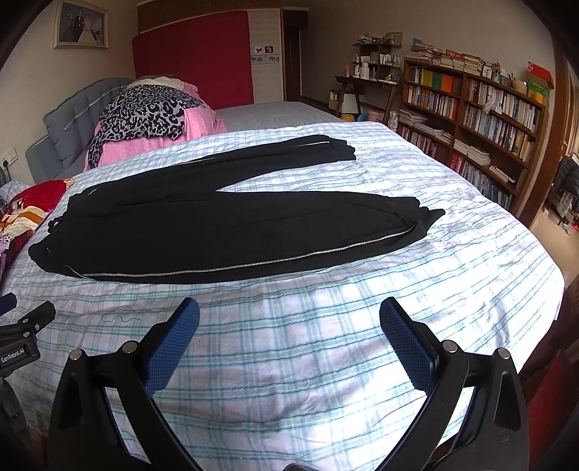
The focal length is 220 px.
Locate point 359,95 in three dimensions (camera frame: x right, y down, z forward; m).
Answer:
(1.165, -2.272, 2.927)

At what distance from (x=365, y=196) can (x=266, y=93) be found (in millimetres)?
3744

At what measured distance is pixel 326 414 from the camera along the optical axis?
0.137 metres

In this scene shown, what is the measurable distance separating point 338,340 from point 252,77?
12.677 ft

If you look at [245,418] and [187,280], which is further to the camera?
[187,280]

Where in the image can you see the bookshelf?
(481,108)

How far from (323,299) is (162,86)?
5.477 feet

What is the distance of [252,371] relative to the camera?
0.175 m

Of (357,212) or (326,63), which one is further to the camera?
(326,63)

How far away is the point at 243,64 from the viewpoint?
261.6 centimetres

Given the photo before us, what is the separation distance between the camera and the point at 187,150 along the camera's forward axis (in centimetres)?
61.9

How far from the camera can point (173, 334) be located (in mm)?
78

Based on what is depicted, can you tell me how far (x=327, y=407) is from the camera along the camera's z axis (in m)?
0.141

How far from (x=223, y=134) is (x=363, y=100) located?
321.4cm

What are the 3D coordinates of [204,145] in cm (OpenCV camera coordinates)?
(-26.5, -29.5, 63.6)

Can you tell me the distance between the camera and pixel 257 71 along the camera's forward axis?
2.975 metres

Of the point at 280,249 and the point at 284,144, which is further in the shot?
the point at 284,144

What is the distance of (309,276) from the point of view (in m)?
0.265
